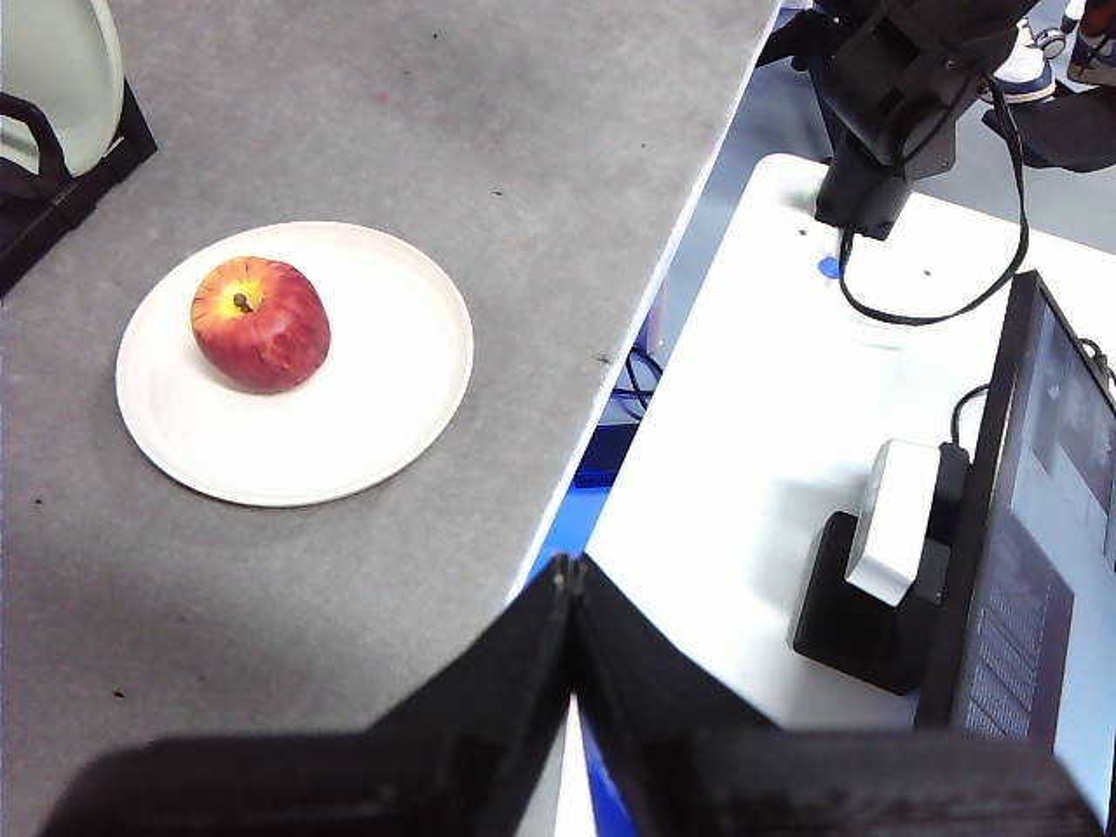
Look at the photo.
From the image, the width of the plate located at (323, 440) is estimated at 20 centimetres.
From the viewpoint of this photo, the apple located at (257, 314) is 44 centimetres away.
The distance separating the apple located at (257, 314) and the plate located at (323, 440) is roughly 8 centimetres.
